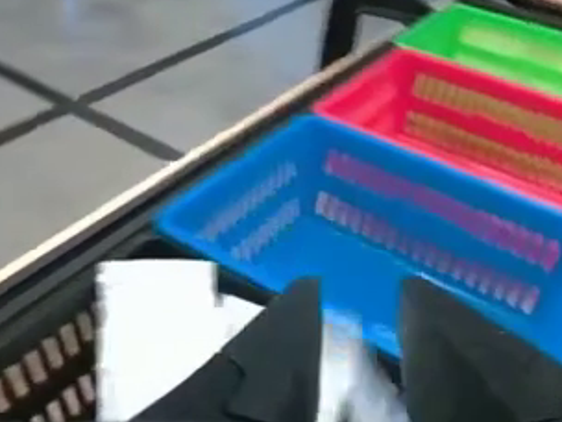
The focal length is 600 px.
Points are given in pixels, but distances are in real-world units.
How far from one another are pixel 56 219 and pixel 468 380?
1678 millimetres

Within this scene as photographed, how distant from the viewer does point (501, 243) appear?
26.7cm

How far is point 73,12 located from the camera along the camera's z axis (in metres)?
2.752

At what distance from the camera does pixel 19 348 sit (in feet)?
0.621

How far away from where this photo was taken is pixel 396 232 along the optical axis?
0.297 meters

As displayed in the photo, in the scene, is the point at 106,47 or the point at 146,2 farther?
the point at 146,2

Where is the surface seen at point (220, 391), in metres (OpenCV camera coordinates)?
(-0.006, 0.019, 0.065)

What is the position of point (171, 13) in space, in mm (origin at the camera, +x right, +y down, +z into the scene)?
(-512, -922, 2813)

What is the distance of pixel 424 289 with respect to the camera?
3.82 inches

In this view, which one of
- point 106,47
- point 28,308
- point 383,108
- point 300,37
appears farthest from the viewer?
point 300,37

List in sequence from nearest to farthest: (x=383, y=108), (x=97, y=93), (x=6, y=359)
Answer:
1. (x=6, y=359)
2. (x=383, y=108)
3. (x=97, y=93)

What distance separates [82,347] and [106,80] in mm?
2202

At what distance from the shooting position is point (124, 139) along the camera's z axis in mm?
1948

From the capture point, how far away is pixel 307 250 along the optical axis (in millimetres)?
302

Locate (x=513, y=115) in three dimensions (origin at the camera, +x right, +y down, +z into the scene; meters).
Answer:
(0.140, -0.057, 0.353)

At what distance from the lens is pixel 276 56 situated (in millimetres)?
2526

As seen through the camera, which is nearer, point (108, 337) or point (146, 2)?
point (108, 337)

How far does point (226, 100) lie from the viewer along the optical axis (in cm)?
219.5

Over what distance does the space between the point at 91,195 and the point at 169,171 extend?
1467 millimetres

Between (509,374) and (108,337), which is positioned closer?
(509,374)

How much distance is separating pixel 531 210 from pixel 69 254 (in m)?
0.203

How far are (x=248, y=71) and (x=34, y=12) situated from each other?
1.086m

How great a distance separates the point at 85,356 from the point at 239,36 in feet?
8.490
